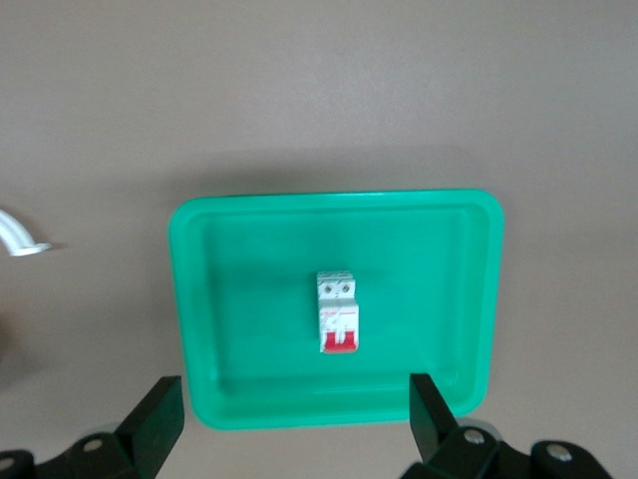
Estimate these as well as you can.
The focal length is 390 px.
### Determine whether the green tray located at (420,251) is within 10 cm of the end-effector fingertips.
No

